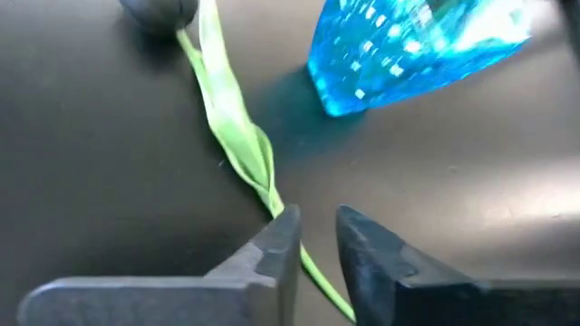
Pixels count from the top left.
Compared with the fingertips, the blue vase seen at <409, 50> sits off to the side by 3.5 cm to the right.
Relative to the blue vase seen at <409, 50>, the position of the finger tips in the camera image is lower.
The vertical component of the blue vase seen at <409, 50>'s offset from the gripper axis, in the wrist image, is 5.9 cm up.
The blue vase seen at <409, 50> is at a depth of 11.2 cm.
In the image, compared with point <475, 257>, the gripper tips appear higher.
